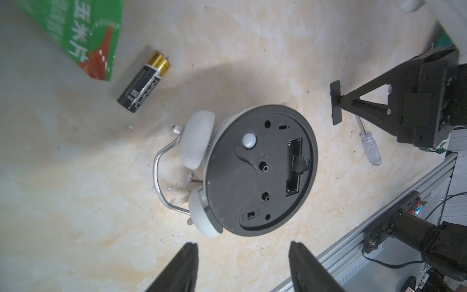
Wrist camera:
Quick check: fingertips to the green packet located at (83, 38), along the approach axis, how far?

Approximately 40 millimetres.

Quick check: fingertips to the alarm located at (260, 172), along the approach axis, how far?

Approximately 59 millimetres.

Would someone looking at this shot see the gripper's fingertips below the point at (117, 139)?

Yes.

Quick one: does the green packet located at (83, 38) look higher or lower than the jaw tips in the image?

Higher.

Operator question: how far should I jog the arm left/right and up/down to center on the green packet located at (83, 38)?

Left by 81 millimetres / up by 100 millimetres.

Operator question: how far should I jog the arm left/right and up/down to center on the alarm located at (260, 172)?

Right by 20 millimetres / up by 10 millimetres.

